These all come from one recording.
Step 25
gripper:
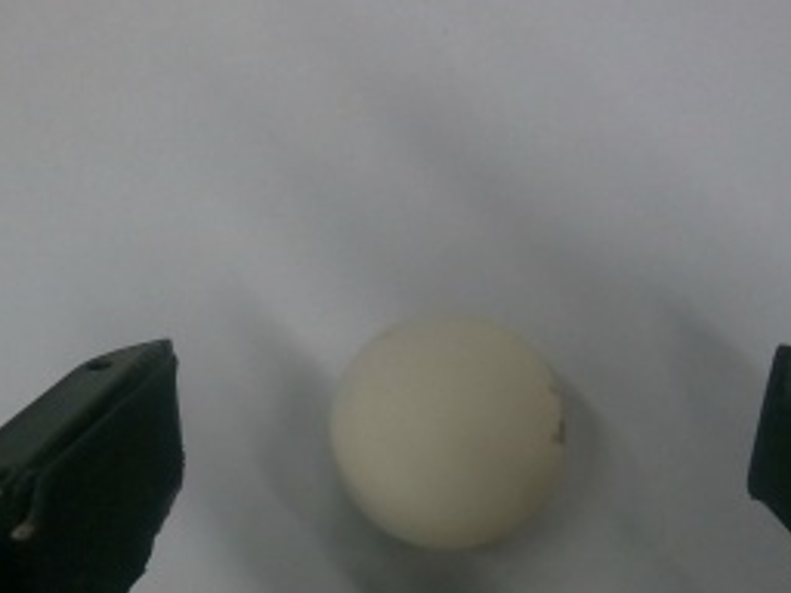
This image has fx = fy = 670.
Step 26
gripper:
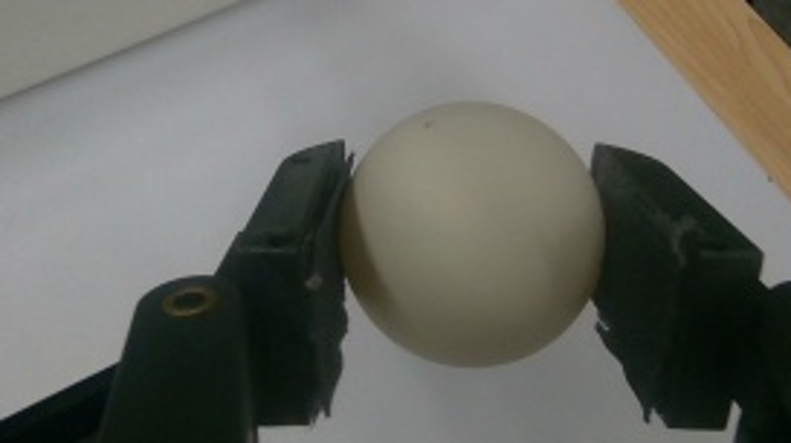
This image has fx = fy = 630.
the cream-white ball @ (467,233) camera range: 8 cm
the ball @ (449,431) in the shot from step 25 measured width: 4 cm
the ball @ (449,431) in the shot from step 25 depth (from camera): 10 cm
